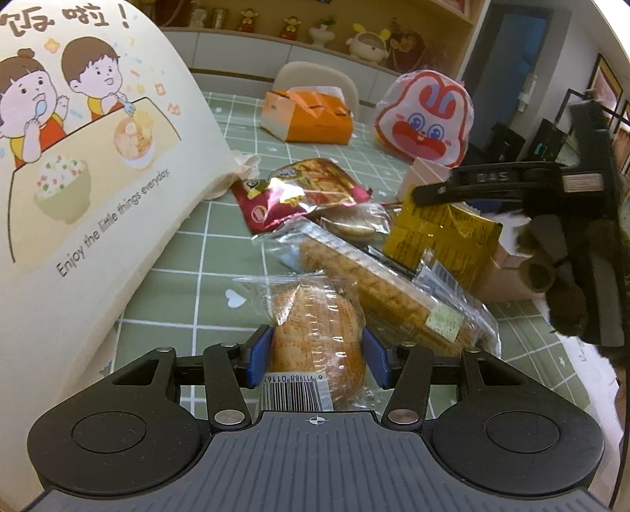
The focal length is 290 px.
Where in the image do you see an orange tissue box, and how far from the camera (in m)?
(311,116), 0.445 m

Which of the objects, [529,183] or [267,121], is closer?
[529,183]

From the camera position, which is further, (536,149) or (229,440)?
(536,149)

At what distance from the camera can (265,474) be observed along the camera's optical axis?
0.043 meters

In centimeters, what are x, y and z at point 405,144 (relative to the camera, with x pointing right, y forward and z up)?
(18.8, 56.3, 24.3)

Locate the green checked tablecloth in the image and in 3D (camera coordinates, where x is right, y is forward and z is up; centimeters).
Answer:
(189,276), at (-9.1, 20.1, -1.1)

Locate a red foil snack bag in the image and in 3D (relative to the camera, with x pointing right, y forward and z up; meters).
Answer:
[299,193], at (-0.015, 0.285, 0.066)

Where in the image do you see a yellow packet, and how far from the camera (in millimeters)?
(437,236), 244 millimeters

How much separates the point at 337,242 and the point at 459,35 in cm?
163.3

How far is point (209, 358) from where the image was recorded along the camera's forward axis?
88 mm

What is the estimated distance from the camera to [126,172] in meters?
0.154

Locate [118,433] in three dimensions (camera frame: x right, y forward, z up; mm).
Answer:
(-44, 46, -38)

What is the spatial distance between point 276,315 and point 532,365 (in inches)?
10.47

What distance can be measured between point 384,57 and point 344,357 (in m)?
1.609

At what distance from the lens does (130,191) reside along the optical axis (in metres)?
0.158

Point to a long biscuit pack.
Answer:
(378, 288)

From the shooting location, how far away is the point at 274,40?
39.80 inches

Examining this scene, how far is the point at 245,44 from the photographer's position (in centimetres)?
100.2

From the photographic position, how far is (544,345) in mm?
254

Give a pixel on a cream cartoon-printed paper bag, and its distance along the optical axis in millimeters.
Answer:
[79,158], 117 millimeters

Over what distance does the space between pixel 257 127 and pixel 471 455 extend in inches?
21.21

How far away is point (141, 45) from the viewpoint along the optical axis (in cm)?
15.8

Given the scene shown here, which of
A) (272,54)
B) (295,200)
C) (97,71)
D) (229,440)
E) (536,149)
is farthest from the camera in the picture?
(536,149)
